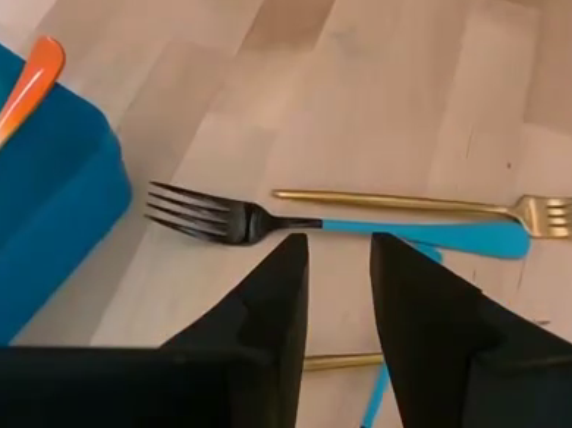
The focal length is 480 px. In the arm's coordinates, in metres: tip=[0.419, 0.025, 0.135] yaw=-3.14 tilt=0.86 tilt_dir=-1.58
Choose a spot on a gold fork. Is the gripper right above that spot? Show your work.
Gold fork: pixel (451, 205)
Where the gripper would land: (311, 347)
Offset right in the image ≈ 0.078 m
Offset up in the image ≈ 0.074 m
Image right, in the arm's axes = (cos(yaw), sin(yaw)) = (cos(-3.14), sin(-3.14)) = (-1.000, -0.002)
Image up, in the arm's axes = (-sin(yaw), cos(yaw)) = (0.002, -1.000)
Move = offset right × image right + offset up × image up = 0.078 × (-1.000, -0.002) + 0.074 × (0.002, -1.000) = (-0.078, -0.074) m
Target = tip + move = (0.419, 0.025) + (-0.078, -0.074) = (0.341, -0.049) m
Distance to move = √((-0.078)² + (-0.074)²) = 0.108 m
Lined up (within 0.02 m)? 0.108 ≥ 0.02, so no
